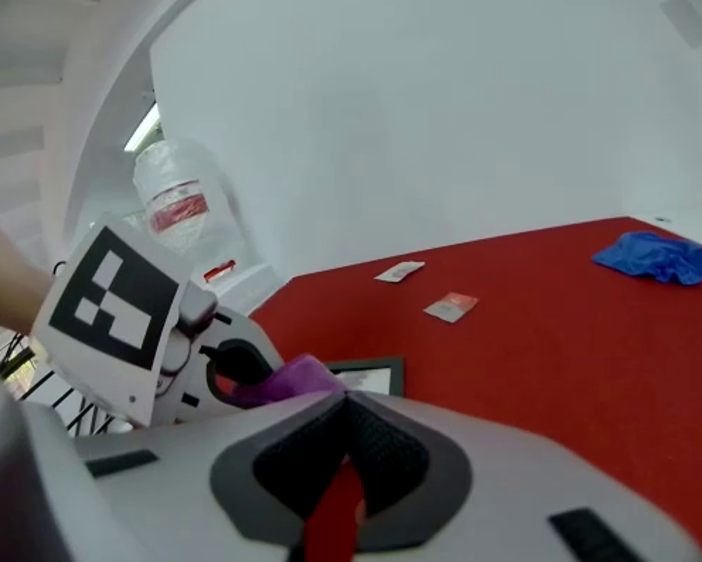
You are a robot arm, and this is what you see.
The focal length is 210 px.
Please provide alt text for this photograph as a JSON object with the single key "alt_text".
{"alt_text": "Wrist-level view of two grippers at a red work surface with small packets and a crumpled blue item, in front of a plain pale wall."}
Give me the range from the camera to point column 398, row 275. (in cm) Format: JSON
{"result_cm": 50.1}
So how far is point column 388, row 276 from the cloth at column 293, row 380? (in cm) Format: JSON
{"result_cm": 38.9}
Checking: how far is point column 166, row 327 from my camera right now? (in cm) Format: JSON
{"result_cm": 8.9}
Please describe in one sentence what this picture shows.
A gripper's jaws are seen at close range above a red surface holding two small packets, a crumpled blue item and a dark-framed object, while a second gripper bearing a black-and-white square marker holds something purple on the left.
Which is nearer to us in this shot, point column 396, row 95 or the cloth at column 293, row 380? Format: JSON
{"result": "cloth at column 293, row 380"}
